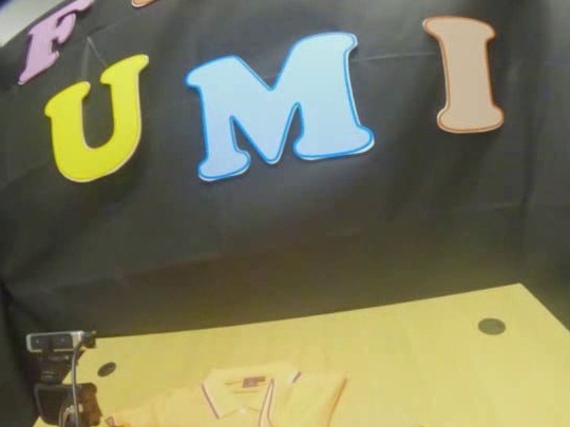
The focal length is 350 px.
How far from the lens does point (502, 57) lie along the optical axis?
555 millimetres

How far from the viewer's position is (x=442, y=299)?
66.3 centimetres

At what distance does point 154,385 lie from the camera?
572mm

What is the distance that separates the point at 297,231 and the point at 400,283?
0.260m

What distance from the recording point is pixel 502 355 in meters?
0.426

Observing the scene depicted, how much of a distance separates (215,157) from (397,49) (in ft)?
1.461

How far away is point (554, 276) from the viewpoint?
1.856ft

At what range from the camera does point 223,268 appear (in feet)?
2.426

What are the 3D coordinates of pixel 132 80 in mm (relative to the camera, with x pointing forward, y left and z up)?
(680, 377, 373)

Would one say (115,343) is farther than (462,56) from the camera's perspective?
Yes

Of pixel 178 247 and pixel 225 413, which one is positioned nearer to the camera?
pixel 225 413

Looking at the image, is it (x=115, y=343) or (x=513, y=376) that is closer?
(x=513, y=376)

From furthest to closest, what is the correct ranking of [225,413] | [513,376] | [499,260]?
[499,260] → [225,413] → [513,376]

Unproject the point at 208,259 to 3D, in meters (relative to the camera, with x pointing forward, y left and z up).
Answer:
(0.742, 0.174, -0.110)

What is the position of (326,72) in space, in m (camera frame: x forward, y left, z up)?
(0.628, -0.063, 0.329)

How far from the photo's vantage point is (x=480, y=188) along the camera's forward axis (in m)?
0.620

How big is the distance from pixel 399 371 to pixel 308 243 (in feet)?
1.134

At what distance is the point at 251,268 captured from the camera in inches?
28.73

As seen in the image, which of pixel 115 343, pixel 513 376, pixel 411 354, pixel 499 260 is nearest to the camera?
pixel 513 376

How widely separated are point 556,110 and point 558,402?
2.159 feet

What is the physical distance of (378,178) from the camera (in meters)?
0.650

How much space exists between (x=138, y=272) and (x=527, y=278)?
0.939 metres

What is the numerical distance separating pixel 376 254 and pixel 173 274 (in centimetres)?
47.1
